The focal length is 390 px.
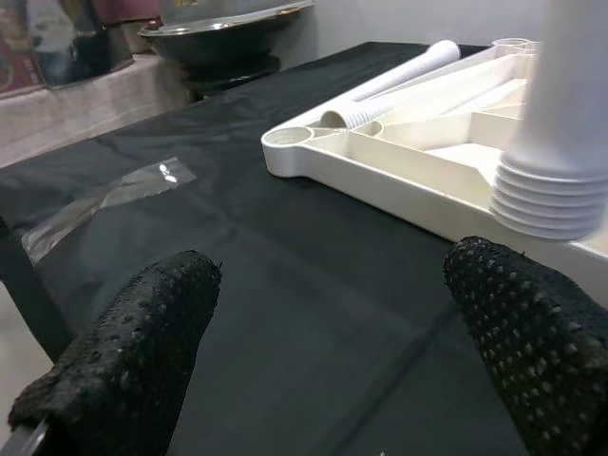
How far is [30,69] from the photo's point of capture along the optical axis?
0.866 meters

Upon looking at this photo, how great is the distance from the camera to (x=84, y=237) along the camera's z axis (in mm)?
331

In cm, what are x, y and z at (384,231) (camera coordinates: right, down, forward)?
(5.9, 0.4, 29.2)

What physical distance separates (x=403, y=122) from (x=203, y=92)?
0.641 metres

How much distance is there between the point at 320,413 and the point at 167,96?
109.3 centimetres

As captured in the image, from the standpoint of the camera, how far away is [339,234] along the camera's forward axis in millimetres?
295

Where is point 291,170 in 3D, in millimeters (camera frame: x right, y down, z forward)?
(-14, -53, 376)

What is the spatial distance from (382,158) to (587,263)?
0.621ft

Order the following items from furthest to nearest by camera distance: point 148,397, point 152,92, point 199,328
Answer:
point 152,92 > point 199,328 > point 148,397

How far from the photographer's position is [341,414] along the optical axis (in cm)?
18.1

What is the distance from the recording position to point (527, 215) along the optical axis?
0.208 m

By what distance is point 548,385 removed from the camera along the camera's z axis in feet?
0.208

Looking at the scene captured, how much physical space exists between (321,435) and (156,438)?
12.8 centimetres

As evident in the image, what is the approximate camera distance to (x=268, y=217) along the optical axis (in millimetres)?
324

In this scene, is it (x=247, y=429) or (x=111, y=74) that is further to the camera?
(x=111, y=74)

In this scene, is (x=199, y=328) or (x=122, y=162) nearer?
(x=199, y=328)

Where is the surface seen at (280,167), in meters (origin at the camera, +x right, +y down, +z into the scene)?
(-0.025, -0.057, 0.378)

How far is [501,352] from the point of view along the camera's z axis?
0.252 ft

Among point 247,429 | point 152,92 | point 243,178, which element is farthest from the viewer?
point 152,92

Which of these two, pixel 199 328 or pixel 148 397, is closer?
pixel 148 397

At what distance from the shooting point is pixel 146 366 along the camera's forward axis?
0.204 feet

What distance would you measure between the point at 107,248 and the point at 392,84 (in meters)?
0.406
